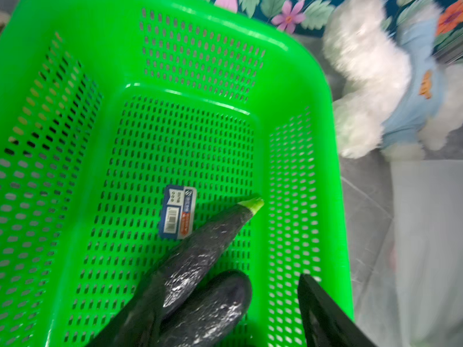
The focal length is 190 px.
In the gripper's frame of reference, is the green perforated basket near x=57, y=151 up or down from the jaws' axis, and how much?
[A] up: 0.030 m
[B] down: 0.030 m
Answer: A
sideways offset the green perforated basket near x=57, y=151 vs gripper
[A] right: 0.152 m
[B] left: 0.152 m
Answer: B
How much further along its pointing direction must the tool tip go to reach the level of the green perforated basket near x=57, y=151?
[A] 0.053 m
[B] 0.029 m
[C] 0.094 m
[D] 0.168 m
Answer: C
